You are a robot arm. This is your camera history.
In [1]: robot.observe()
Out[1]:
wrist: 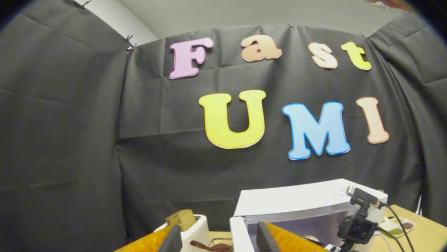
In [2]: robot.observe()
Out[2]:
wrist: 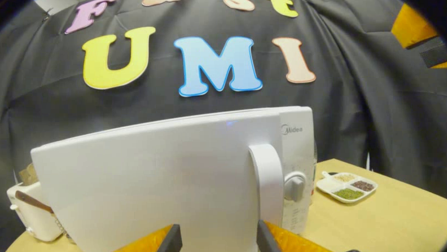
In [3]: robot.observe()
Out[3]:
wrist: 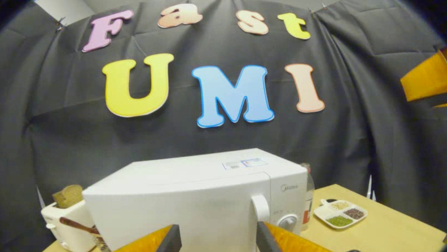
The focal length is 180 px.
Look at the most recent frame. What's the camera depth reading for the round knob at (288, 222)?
273 millimeters
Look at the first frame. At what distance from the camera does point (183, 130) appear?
886 millimeters
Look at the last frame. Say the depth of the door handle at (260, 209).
243 millimeters
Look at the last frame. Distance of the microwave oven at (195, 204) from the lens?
260 millimeters
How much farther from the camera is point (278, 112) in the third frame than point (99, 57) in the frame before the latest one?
262 millimeters
